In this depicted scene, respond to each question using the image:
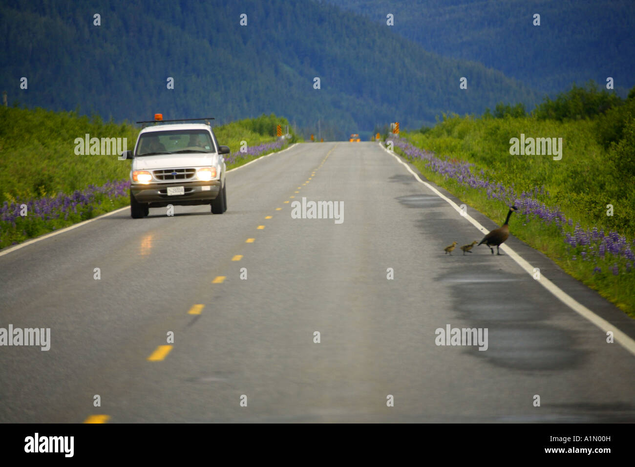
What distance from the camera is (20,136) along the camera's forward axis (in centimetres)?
3906

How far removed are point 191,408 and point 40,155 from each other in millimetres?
26161

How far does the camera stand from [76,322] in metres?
9.31

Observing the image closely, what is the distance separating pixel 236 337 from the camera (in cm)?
841

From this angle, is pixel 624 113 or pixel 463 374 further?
pixel 624 113

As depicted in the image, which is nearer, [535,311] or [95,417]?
[95,417]

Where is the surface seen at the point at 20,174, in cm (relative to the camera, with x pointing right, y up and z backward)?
(-831, 166, -2527)

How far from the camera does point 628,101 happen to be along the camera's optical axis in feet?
152

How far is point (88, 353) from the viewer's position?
26.0 ft

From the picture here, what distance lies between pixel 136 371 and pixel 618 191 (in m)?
18.9

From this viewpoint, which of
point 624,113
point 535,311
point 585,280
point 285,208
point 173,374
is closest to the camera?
point 173,374

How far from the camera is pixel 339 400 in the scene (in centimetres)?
638

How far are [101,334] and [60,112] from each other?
41.3 meters

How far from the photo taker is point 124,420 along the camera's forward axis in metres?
5.96

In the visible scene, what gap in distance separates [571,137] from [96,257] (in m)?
33.9

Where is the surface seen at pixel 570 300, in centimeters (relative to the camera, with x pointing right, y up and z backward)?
(283, -75, -1012)

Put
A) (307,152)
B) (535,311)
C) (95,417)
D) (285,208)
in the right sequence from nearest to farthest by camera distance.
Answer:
(95,417) → (535,311) → (285,208) → (307,152)

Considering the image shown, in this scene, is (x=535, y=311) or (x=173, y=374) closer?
(x=173, y=374)

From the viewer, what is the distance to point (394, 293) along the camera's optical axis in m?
10.7

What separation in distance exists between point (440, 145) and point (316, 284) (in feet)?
130

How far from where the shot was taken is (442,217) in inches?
779

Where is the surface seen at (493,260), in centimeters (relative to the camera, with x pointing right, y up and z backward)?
(262, -40, -1345)
